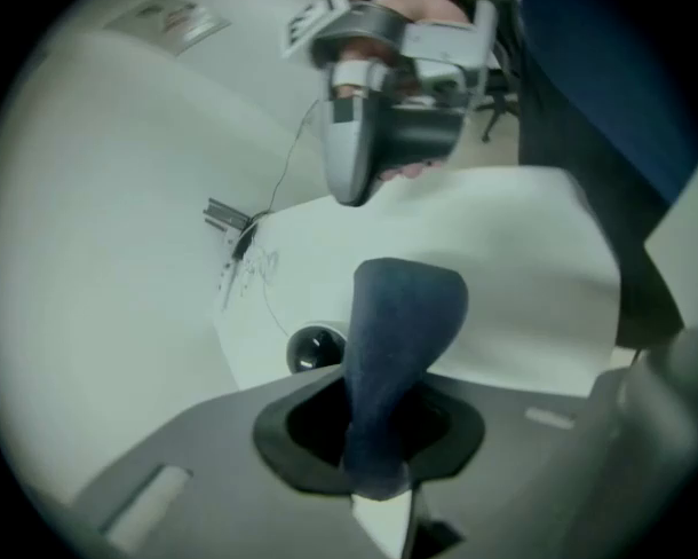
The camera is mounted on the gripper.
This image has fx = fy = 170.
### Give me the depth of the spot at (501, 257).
15.2 cm

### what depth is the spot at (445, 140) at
10.0 cm

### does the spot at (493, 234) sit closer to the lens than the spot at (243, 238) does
Yes

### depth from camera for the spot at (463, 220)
18.7 cm

